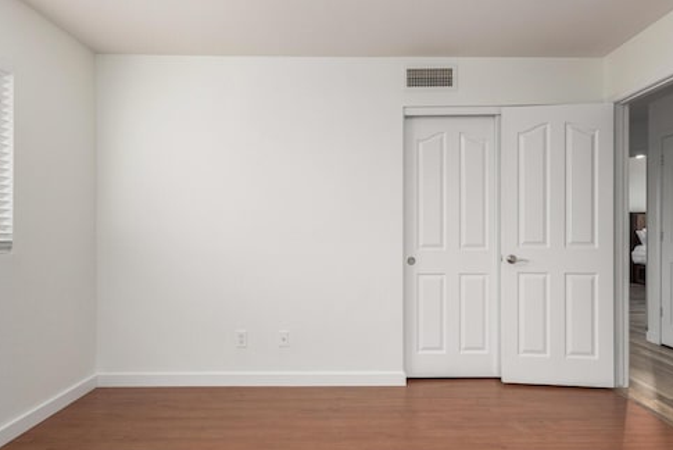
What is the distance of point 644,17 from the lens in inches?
117

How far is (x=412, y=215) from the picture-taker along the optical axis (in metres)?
3.75

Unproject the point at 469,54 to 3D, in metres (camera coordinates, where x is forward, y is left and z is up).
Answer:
(3.63, -1.06, 1.35)

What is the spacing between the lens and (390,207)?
3663mm

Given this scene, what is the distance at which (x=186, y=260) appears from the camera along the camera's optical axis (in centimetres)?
364

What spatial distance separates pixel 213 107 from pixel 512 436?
3.12 metres

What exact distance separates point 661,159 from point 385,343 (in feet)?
12.1

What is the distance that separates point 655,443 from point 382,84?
3.00 meters

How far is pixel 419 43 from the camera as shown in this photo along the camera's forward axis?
11.1 feet

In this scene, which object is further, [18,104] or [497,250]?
[497,250]

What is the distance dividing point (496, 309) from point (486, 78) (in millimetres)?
1873

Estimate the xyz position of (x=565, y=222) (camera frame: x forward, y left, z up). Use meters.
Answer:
(3.54, -1.79, 0.02)

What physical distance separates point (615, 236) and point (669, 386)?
1.26m

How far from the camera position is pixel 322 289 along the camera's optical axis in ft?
12.0

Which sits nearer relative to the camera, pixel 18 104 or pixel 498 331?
pixel 18 104

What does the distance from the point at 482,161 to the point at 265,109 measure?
1.81m

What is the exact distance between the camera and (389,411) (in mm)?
3058

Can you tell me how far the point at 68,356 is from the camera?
3.28 metres

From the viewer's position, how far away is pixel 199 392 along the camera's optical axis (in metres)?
3.48

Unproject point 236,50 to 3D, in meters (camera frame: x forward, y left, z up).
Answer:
(3.53, 0.76, 1.33)

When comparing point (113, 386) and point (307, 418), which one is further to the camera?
point (113, 386)
